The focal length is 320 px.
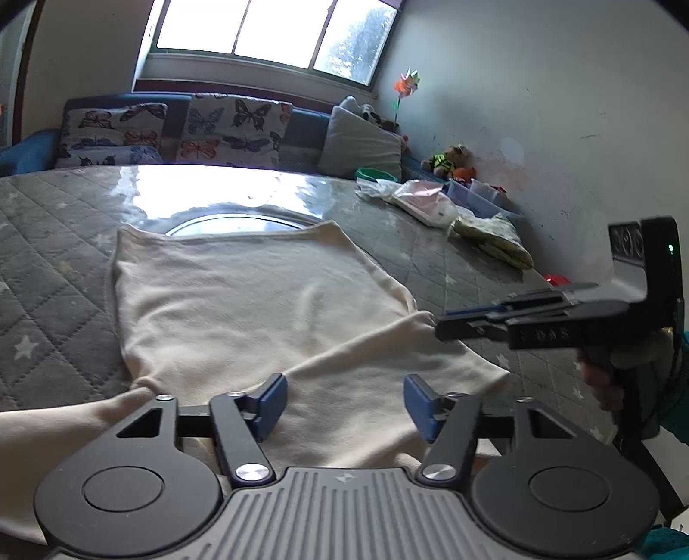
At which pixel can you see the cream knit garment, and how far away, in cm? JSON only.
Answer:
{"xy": [259, 301], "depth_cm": 27.8}

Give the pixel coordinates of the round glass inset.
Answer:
[233,224]

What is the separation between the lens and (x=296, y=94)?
7.425 feet

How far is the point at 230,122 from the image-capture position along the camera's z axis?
4.948 ft

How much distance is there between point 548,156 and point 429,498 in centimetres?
203.4

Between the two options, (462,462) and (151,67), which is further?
(151,67)

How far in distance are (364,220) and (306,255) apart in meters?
0.190

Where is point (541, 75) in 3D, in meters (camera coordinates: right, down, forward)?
(1.226, -1.420, 1.330)

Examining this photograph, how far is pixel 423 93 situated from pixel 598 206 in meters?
1.666

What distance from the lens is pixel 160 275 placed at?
25.8 cm

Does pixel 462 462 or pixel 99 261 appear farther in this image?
pixel 99 261

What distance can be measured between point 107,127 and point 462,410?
1.892 meters

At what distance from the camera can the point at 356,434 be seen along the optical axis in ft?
0.613

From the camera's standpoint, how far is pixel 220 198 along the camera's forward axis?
0.431m

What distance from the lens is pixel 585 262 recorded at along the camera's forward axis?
1.364 metres

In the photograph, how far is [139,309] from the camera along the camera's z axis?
21.2 centimetres

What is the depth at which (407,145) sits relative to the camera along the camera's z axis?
7.836 feet

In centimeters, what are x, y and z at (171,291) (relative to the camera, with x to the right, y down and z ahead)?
(-15.1, -0.9, 24.7)

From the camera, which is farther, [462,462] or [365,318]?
[365,318]
